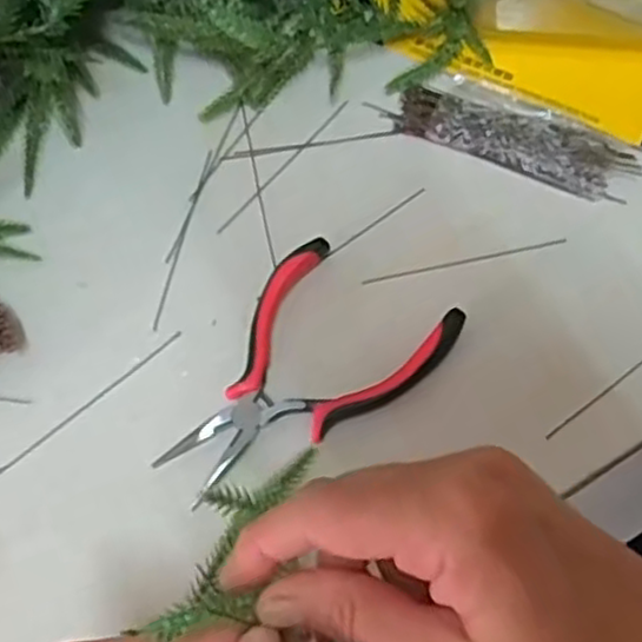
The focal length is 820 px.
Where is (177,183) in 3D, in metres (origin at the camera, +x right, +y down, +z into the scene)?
(-0.073, -0.070, 0.416)

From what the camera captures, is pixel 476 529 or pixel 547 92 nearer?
pixel 476 529

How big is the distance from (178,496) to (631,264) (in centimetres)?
23.5

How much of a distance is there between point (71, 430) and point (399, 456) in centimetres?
14.8

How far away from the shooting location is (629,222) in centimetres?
39.5

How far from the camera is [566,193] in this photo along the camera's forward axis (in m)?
0.402

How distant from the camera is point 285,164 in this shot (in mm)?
418

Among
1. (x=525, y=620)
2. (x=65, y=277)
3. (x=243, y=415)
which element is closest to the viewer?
(x=525, y=620)

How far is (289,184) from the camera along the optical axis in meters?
0.413

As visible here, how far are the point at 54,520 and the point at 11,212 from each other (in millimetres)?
157

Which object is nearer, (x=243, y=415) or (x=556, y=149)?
(x=243, y=415)

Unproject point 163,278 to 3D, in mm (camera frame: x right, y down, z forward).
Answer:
(-76, -20, 398)

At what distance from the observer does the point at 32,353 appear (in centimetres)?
38.5

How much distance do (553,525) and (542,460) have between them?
0.139 metres

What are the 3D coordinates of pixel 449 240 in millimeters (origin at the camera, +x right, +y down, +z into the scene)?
(63, -39, 399)

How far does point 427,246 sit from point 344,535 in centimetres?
20.3

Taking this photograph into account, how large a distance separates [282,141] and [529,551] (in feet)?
0.886

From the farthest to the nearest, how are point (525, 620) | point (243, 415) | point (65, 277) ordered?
1. point (65, 277)
2. point (243, 415)
3. point (525, 620)

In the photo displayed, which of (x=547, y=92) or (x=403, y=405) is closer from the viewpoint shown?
(x=403, y=405)

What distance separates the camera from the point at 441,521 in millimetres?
213

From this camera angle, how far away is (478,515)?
21.3cm

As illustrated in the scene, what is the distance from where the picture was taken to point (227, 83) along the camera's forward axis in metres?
0.434

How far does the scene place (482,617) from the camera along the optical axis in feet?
0.697
